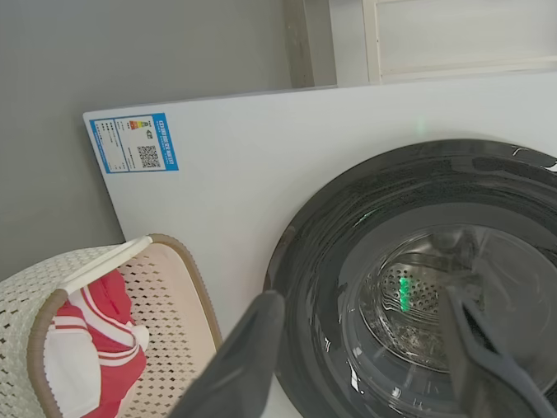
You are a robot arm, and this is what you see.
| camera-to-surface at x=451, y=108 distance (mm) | 368 |
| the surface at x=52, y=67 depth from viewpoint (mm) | 527 |
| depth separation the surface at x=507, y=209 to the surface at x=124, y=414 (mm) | 201 |
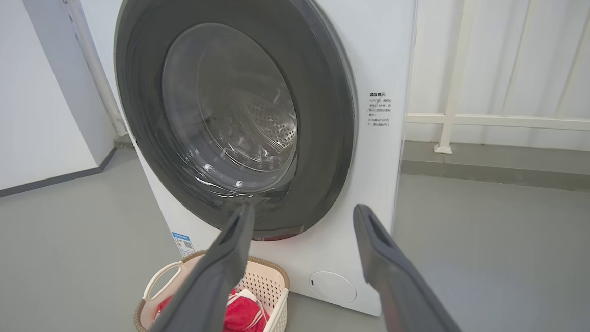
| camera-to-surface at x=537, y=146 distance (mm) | 1012 |
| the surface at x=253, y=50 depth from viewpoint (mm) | 381 |
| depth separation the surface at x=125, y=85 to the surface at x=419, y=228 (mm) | 319 |
